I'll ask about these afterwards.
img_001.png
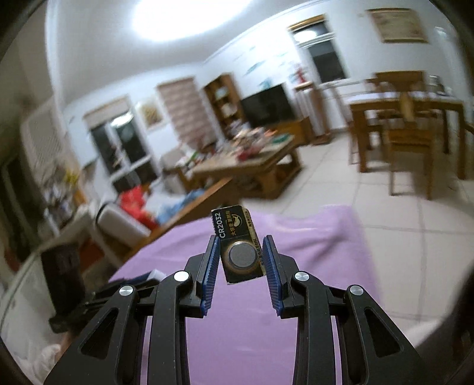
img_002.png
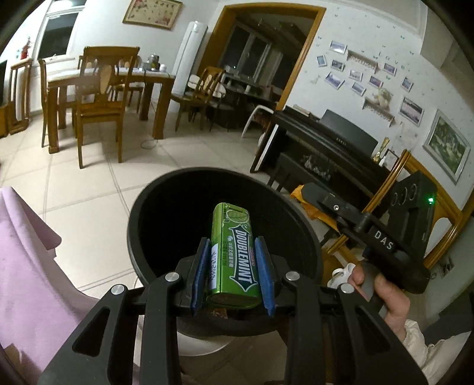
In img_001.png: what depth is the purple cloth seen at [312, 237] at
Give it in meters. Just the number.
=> 0.26
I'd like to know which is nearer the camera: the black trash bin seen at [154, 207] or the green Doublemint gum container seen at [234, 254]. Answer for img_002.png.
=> green Doublemint gum container
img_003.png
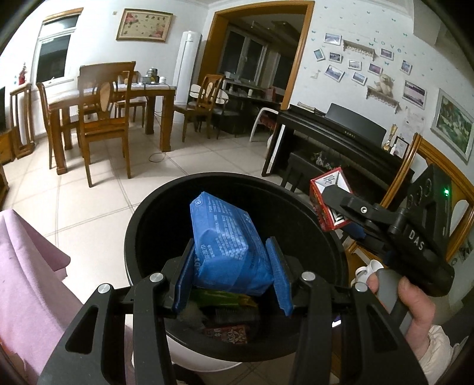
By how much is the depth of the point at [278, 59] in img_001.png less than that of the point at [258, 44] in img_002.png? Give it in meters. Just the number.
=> 0.51
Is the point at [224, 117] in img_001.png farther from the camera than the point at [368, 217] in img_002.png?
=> Yes
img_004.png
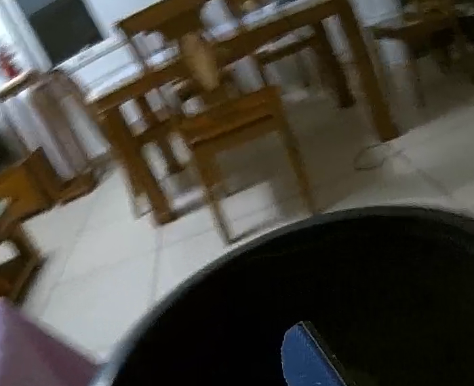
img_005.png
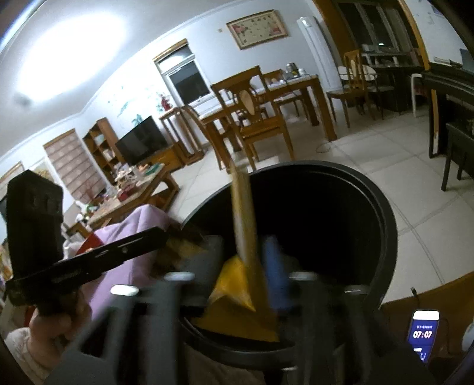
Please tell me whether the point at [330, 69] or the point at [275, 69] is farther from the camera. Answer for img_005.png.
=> point at [275, 69]
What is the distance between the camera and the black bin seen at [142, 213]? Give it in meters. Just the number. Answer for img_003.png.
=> 0.20
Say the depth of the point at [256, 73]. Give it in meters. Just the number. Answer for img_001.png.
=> 3.44
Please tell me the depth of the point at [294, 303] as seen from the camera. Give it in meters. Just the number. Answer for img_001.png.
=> 0.07
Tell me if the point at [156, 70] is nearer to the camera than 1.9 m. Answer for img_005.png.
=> No
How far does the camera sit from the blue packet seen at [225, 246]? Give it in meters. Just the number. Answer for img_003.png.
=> 0.10
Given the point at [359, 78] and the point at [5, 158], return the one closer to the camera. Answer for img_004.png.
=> point at [359, 78]
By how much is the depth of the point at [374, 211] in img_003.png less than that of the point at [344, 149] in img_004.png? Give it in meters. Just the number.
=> 2.09
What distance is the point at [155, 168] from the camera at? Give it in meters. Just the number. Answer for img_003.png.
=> 1.70
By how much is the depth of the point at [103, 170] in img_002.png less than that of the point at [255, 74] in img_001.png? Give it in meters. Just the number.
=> 2.21
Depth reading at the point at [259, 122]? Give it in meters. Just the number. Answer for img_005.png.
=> 1.68
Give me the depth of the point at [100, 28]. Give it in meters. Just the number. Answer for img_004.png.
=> 3.37
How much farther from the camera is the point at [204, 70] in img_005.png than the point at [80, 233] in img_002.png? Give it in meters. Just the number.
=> 2.13
